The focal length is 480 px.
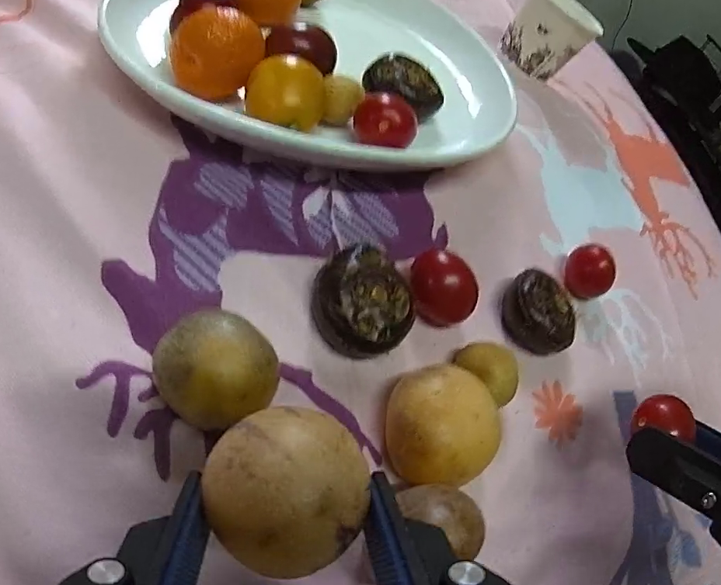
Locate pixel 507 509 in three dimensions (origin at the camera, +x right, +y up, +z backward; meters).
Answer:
(0.065, -0.088, -0.180)

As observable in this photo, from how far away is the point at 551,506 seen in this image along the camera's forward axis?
0.620 feet

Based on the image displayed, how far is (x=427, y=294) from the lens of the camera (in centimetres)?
19.7

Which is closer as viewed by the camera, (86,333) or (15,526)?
(15,526)

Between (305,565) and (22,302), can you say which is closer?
(305,565)

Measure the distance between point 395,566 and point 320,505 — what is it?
24mm

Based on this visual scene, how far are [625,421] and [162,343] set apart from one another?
237 mm

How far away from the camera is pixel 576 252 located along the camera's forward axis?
9.99 inches

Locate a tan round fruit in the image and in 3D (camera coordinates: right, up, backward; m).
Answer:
(284,490), at (-0.016, -0.043, -0.096)

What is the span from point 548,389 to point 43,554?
22.5 centimetres

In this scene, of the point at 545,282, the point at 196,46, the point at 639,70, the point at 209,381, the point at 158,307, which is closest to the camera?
the point at 209,381

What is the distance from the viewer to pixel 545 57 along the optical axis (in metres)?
0.346

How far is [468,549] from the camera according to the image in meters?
0.131

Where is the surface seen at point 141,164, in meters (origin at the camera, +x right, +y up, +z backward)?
(-0.095, 0.061, -0.194)

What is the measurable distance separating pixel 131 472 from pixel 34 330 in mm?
65

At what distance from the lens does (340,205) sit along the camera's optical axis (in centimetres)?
22.2

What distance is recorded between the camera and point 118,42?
192 mm

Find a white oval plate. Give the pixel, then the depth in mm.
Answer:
(440, 25), 326 mm

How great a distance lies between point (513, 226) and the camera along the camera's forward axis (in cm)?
26.6
